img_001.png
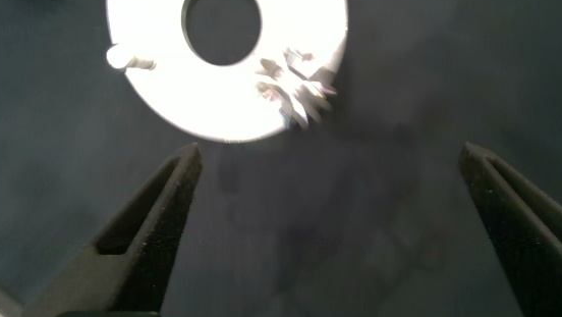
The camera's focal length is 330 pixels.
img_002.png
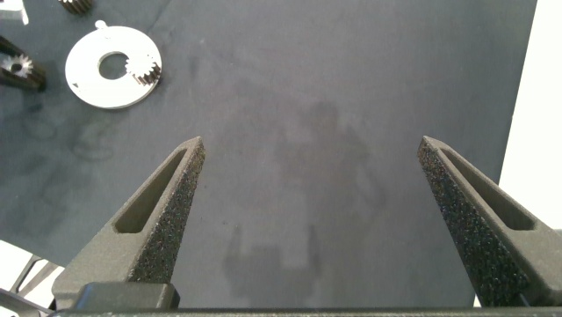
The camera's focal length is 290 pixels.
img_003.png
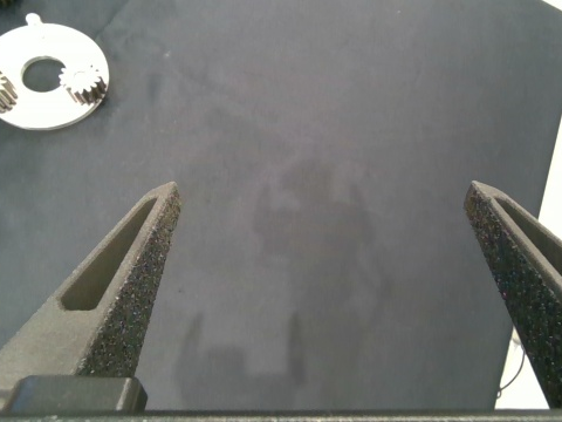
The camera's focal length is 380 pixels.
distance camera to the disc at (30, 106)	43.1 centimetres
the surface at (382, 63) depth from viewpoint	53.2 centimetres
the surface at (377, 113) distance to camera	50.7 centimetres
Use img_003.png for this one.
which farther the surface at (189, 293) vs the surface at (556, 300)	the surface at (189, 293)
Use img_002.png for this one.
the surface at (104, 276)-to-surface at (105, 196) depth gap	33.1 centimetres
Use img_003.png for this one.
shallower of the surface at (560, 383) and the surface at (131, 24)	the surface at (560, 383)
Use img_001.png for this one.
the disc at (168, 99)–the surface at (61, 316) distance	17.2 centimetres
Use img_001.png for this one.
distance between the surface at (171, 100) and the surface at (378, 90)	13.4 centimetres
